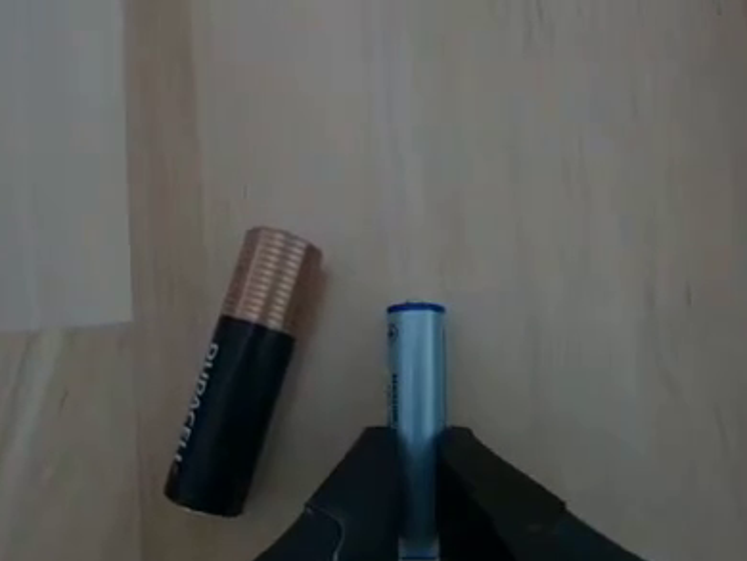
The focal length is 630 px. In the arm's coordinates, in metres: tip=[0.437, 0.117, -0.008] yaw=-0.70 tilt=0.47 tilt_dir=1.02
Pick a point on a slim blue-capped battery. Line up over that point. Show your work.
Slim blue-capped battery: pixel (414, 316)
Spot straight below the gripper: (411, 453)
Offset right in the image ~ 0.001 m
Offset up in the image ~ 0.022 m
Image right, in the arm's axes = (cos(yaw), sin(yaw)) = (cos(-0.70), sin(-0.70)) = (0.765, -0.644)
Image up, in the arm's axes = (-sin(yaw), cos(yaw)) = (0.644, 0.765)
Move = offset right * image right + offset up * image up = 0.001 * (0.765, -0.644) + 0.022 * (0.644, 0.765) = (0.015, 0.016) m
Goal = tip + move = (0.437, 0.117) + (0.015, 0.016) = (0.452, 0.133) m
Length of the move = sqrt(0.015**2 + 0.016**2) = 0.022 m
Lined up before the move (within 0.02 m)? 0.022 >= 0.02, so no
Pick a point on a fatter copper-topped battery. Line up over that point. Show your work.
Fatter copper-topped battery: pixel (271, 293)
Spot straight below the gripper: (411, 453)
Offset right in the image ~ -0.022 m
Offset up in the image ~ 0.026 m
Image right, in the arm's axes = (cos(yaw), sin(yaw)) = (cos(-0.70), sin(-0.70)) = (0.765, -0.644)
Image up, in the arm's axes = (-sin(yaw), cos(yaw)) = (0.644, 0.765)
Move = offset right * image right + offset up * image up = -0.022 * (0.765, -0.644) + 0.026 * (0.644, 0.765) = (0.000, 0.034) m
Goal = tip + move = (0.437, 0.117) + (0.000, 0.034) = (0.437, 0.151) m
Length of the move = sqrt(0.000**2 + 0.034**2) = 0.034 m
Lined up before the move (within 0.02 m)? 0.034 >= 0.02, so no
